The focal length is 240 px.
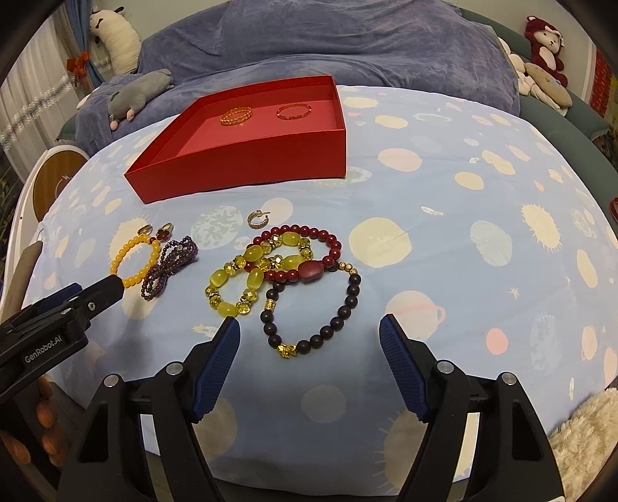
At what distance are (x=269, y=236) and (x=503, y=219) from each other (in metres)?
0.217

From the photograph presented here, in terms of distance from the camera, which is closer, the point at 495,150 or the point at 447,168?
the point at 447,168

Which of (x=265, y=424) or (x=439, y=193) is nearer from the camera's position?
(x=265, y=424)

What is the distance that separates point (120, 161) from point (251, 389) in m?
0.507

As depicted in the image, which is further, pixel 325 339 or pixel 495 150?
pixel 495 150

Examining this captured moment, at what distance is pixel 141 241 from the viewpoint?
0.659 ft

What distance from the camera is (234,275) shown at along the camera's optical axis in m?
0.168

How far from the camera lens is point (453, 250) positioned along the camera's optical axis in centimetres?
16.0

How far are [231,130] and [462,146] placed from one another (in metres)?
0.330

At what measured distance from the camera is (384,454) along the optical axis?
0.093m

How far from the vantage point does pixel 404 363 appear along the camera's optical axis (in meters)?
0.083

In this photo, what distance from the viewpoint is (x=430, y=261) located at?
15.7 cm

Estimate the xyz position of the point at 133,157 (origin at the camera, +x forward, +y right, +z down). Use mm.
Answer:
(342, -347, -200)

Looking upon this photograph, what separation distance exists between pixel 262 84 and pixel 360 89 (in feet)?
0.643

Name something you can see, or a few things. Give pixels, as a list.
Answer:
- red bead bracelet (311,271)
- yellow crystal bracelet (251,274)
- dark bead bracelet (315,309)
- small hoop earring (258,220)

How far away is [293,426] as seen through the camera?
10.8 cm

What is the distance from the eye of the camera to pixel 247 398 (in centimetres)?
11.9

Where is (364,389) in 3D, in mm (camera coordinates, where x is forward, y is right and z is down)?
(116, 30, 72)
